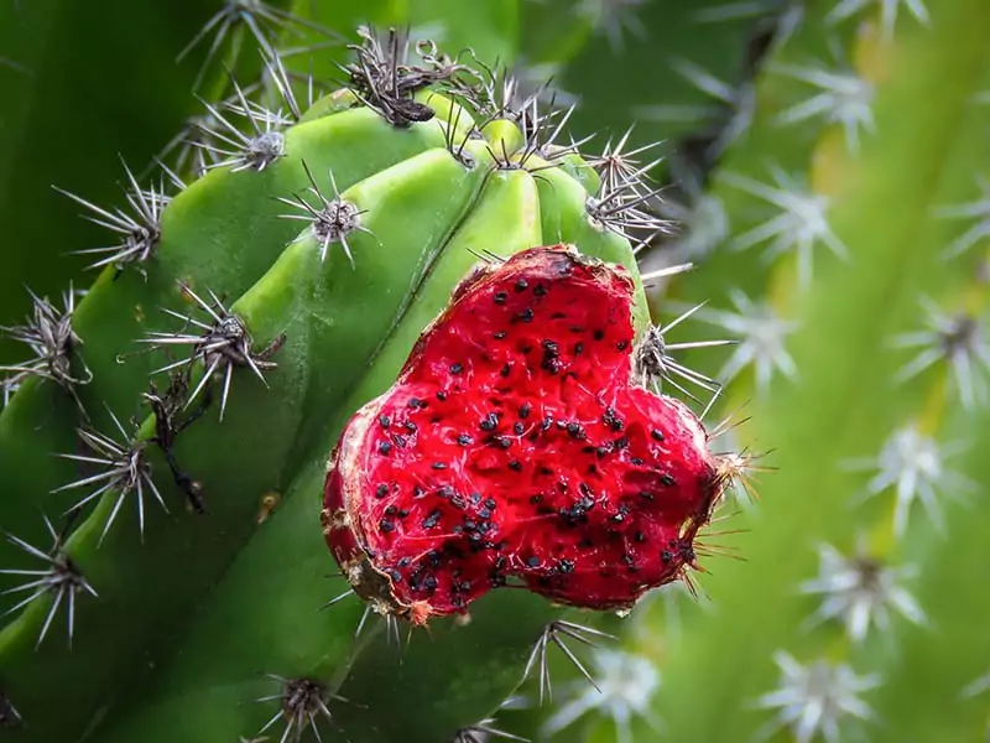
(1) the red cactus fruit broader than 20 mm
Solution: yes
